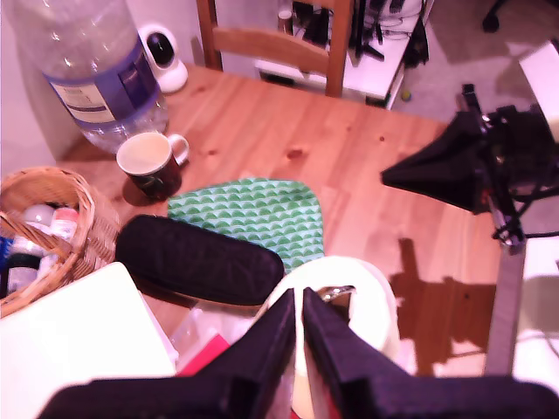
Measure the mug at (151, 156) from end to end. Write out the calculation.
Actual span ~ 9.3 cm
Endpoints: (143, 191), (157, 132)
Span in the image = sqrt((157 - 143)**2 + (191 - 132)**2) = 61 px
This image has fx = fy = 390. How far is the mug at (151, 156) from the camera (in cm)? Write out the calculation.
Depth = focal length * actual span / span in the image = 390 * 9.3 / 61 = 59.5 cm
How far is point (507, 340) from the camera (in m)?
0.491
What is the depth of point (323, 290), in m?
0.314
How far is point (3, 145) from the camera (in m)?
0.612
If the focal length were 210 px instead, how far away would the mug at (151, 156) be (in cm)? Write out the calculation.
Depth = focal length * actual span / span in the image = 210 * 9.3 / 61 = 32.0 cm
